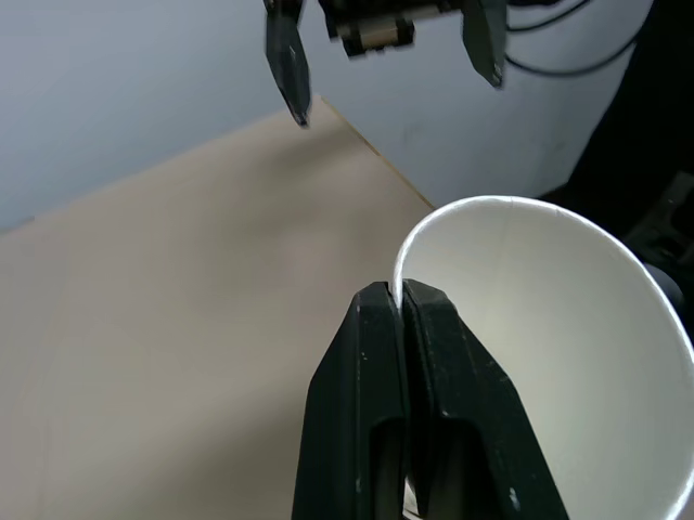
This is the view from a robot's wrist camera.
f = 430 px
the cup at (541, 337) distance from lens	0.13 metres
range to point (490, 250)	0.12 metres
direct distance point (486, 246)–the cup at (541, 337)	0.04 metres
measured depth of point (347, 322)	0.08 metres
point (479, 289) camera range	0.13 metres
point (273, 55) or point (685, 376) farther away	point (273, 55)
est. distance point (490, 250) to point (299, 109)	0.10 metres
